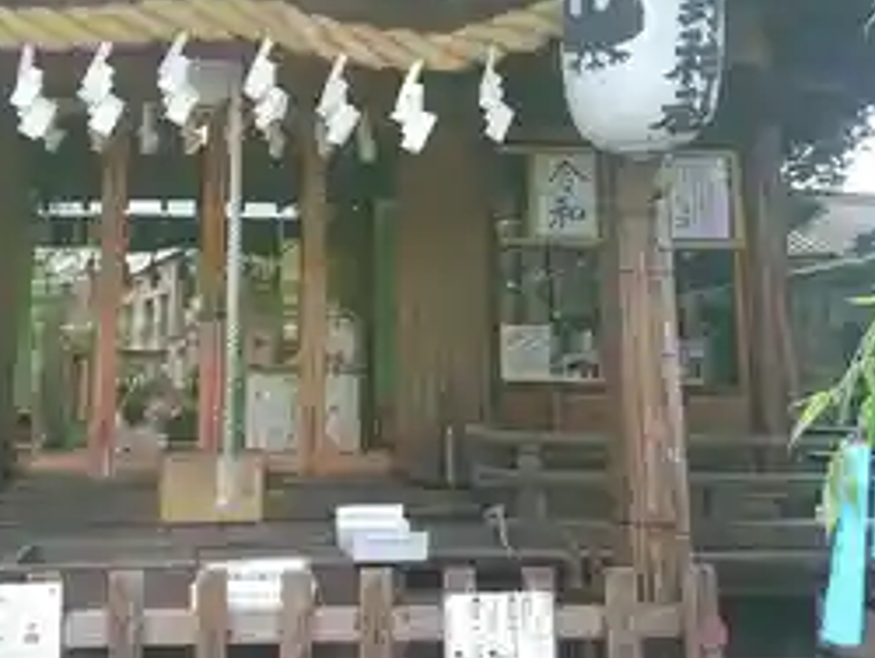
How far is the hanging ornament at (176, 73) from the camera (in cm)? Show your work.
Edge pixels: (170, 44), (185, 125)
Real size: about 26.8 cm
Apparent size = sqrt((185 - 170)^2 + (125 - 44)^2) = 82 px
Focal length: about 1220 px
Distance = focal length * real size / apparent size = 1220 * 26.8 / 82 = 398.7 cm
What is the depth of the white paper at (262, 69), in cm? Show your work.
Edge pixels: (274, 43), (251, 100)
Real size: about 19.8 cm
Apparent size = sqrt((274 - 251)^2 + (100 - 43)^2) = 61 px
Distance = focal length * real size / apparent size = 1220 * 19.8 / 61 = 396.0 cm
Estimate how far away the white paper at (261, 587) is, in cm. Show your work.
Edge pixels: (203, 567), (307, 562)
Real size: about 29.0 cm
Apparent size = sqrt((307 - 203)^2 + (567 - 562)^2) = 104 px
Distance = focal length * real size / apparent size = 1220 * 29.0 / 104 = 340.2 cm
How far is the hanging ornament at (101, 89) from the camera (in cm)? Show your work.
Edge pixels: (109, 43), (95, 148)
Real size: about 34.3 cm
Apparent size = sqrt((109 - 95)^2 + (148 - 43)^2) = 106 px
Distance = focal length * real size / apparent size = 1220 * 34.3 / 106 = 394.8 cm
